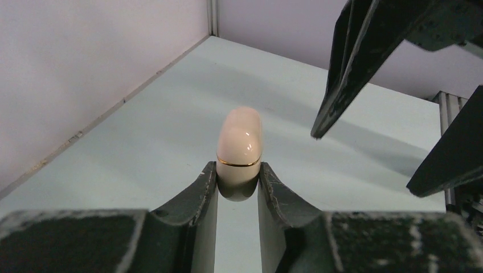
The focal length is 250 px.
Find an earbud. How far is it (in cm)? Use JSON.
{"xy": [240, 145], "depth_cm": 11.6}
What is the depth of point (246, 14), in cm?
77.5
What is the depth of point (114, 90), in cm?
58.4
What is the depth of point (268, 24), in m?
0.767
